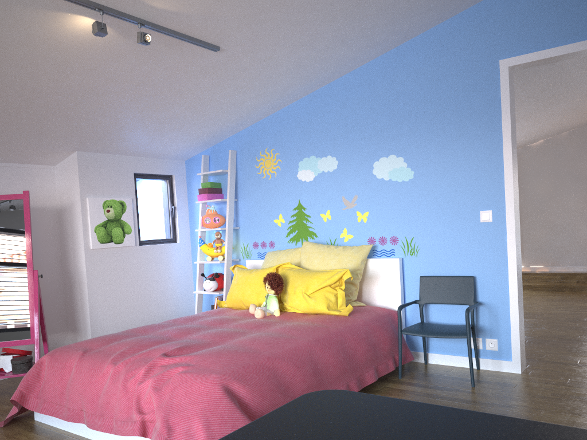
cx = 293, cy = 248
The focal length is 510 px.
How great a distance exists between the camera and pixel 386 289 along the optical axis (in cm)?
393

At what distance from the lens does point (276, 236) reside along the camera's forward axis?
15.2 ft

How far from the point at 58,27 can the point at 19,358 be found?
7.70 ft

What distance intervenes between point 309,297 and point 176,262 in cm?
205

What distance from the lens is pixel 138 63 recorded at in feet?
10.3

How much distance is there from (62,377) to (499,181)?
3030 mm

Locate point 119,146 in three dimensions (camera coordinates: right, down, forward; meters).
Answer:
(-1.52, -0.88, 4.44)

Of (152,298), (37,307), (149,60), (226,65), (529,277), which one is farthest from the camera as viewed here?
(529,277)

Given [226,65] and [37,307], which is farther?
[37,307]

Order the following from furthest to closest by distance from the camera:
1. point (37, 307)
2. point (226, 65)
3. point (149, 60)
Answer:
1. point (37, 307)
2. point (226, 65)
3. point (149, 60)

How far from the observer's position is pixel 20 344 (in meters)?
3.71

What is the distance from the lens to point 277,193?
15.1 feet

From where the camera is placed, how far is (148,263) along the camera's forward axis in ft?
16.0

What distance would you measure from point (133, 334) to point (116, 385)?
2.44 ft

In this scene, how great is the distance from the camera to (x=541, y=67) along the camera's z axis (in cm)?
514

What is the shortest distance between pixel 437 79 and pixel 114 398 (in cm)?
299

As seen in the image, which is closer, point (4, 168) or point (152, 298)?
point (4, 168)

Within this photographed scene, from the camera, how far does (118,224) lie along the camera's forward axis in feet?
15.1

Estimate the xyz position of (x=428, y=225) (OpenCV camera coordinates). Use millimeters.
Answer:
(1007, -168, 3787)

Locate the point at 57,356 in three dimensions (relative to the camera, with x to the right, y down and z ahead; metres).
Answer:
(-1.42, 0.65, 3.04)

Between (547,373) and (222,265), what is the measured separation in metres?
2.99

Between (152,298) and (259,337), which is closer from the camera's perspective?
(259,337)

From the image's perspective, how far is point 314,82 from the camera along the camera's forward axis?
4.11 metres
